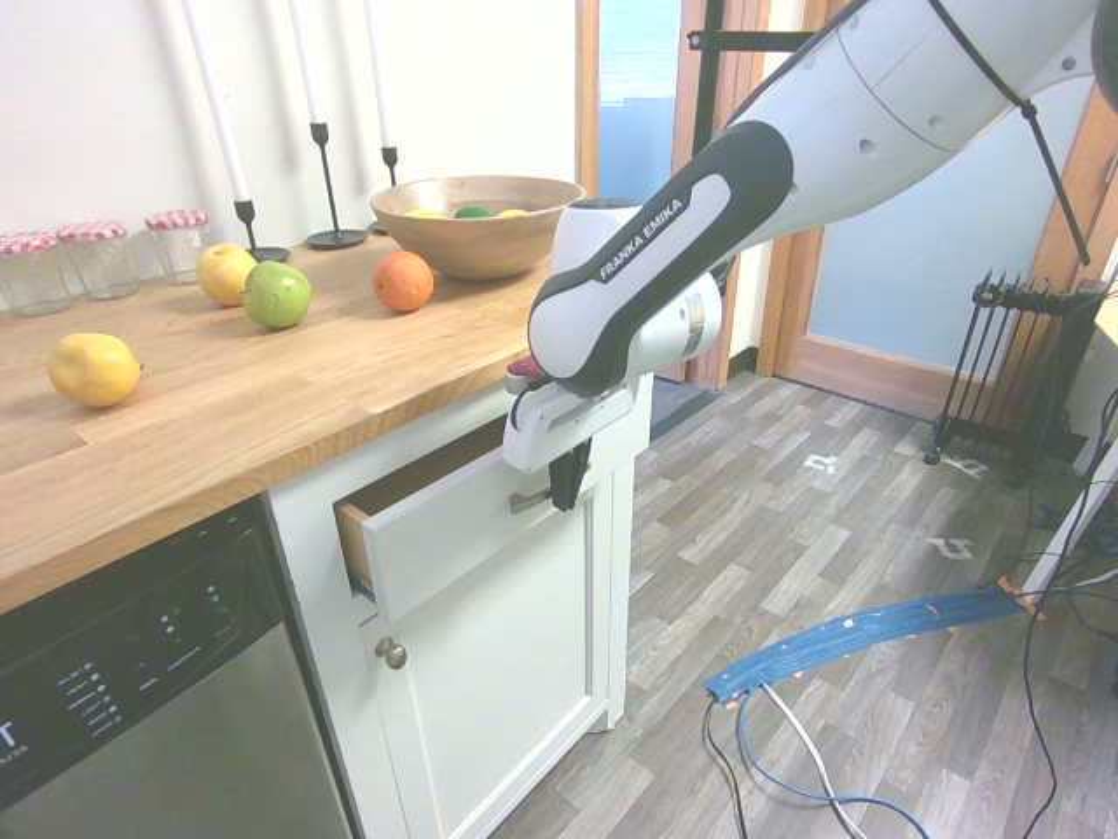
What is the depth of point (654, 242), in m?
0.47
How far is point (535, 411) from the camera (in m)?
0.65
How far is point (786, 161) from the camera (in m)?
0.41
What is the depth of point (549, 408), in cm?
65.6
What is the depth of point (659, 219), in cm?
46.0
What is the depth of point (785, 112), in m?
0.41
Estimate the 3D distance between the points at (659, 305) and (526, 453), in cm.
23.7
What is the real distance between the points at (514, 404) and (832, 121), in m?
0.35
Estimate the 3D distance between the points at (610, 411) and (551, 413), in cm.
11.8
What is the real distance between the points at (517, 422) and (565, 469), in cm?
12.0
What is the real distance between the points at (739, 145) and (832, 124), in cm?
5.3
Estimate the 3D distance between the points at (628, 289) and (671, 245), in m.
0.05
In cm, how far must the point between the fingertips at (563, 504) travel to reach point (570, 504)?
1.4
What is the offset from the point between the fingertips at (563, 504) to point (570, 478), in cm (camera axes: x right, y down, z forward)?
0.8, -3.4, -3.7
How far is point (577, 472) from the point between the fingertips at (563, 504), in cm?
5.1
